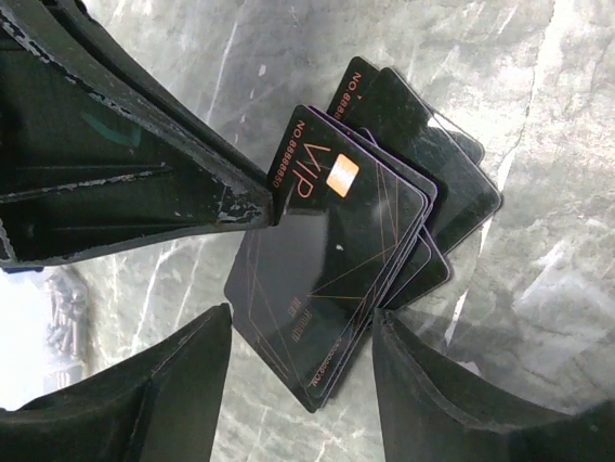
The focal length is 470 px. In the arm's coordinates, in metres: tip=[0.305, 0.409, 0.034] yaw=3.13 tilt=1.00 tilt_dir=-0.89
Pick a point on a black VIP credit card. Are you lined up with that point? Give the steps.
Black VIP credit card: at (314, 265)
Spot straight below the gripper: (330, 309)
Error right in the picture ≈ -0.007 m
Error up in the picture ≈ 0.015 m
Picture right, in the arm's axes = (cos(yaw), sin(yaw)) = (cos(3.13), sin(3.13)) = (-1.000, 0.012)
Picture up, in the arm's axes = (-sin(yaw), cos(yaw)) = (-0.012, -1.000)
Move = error right · picture right + error up · picture up = -0.007 · (-1.000, 0.012) + 0.015 · (-0.012, -1.000) = (0.007, -0.015) m
New position = tip + move = (0.305, 0.409) + (0.007, -0.015) = (0.312, 0.394) m
Distance to move = √(0.007² + (-0.015)²) = 0.017 m
Lined up (within 0.02 m)? 0.017 < 0.02, so yes
